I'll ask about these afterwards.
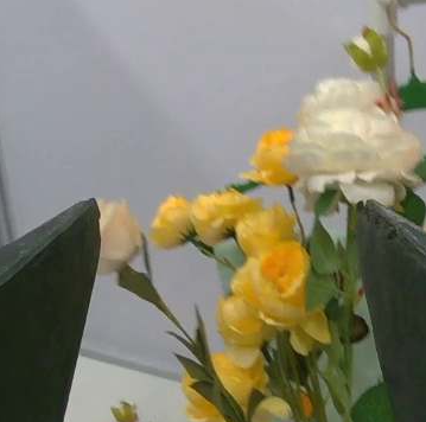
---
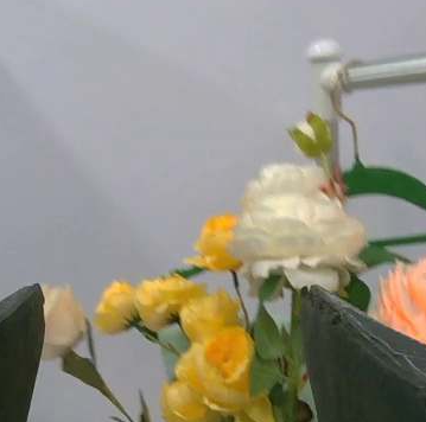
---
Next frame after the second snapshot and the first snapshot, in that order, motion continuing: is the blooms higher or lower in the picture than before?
higher

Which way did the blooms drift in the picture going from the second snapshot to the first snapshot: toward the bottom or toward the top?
toward the top

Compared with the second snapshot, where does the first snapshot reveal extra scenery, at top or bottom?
bottom

